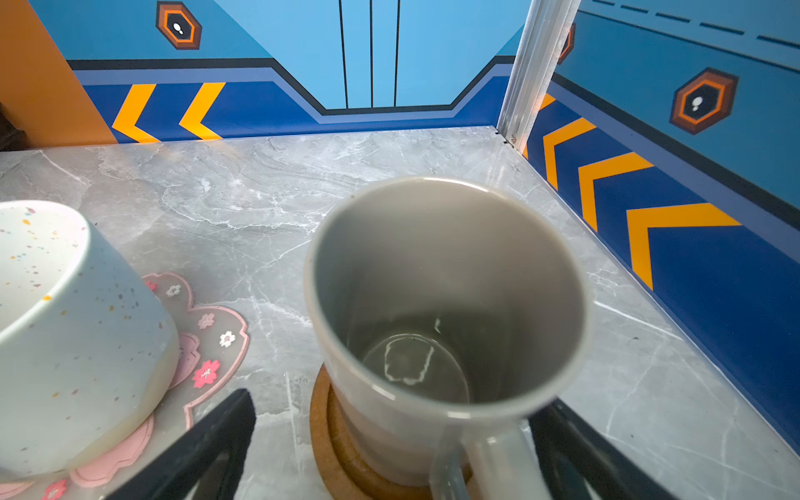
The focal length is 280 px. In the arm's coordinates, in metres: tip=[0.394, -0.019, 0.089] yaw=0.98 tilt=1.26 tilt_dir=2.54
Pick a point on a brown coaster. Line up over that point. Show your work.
Brown coaster: at (351, 481)
Going straight down, the gripper lands at: (383, 456)
Offset right in the image ≈ -0.016 m
Offset up in the image ≈ -0.011 m
Image right, in the arm's axes = (cos(yaw), sin(yaw)) = (cos(0.98), sin(0.98)) = (0.557, 0.830)
Image up, in the arm's axes = (-sin(yaw), cos(yaw)) = (-0.830, 0.557)
Move = offset right * image right + offset up * image up = -0.016 * (0.557, 0.830) + (-0.011) * (-0.830, 0.557) = (0.000, -0.019) m
New position = tip + move = (0.394, -0.019) + (0.000, -0.019) = (0.394, -0.038) m
Length of the move = sqrt(0.000^2 + (-0.019)^2) = 0.019 m
Lined up before the move (within 0.02 m)? 0.019 < 0.02, so yes
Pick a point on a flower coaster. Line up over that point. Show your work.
Flower coaster: at (212, 328)
Going straight down, the gripper lands at: (383, 456)
Offset right in the image ≈ -0.118 m
Offset up in the image ≈ 0.069 m
Image right, in the arm's axes = (cos(yaw), sin(yaw)) = (cos(0.98), sin(0.98)) = (0.557, 0.830)
Image up, in the arm's axes = (-sin(yaw), cos(yaw)) = (-0.830, 0.557)
Move = offset right * image right + offset up * image up = -0.118 * (0.557, 0.830) + 0.069 * (-0.830, 0.557) = (-0.123, -0.060) m
New position = tip + move = (0.394, -0.019) + (-0.123, -0.060) = (0.271, -0.079) m
Length of the move = sqrt((-0.123)^2 + (-0.060)^2) = 0.137 m
Lined up before the move (within 0.02 m)? 0.137 >= 0.02, so no
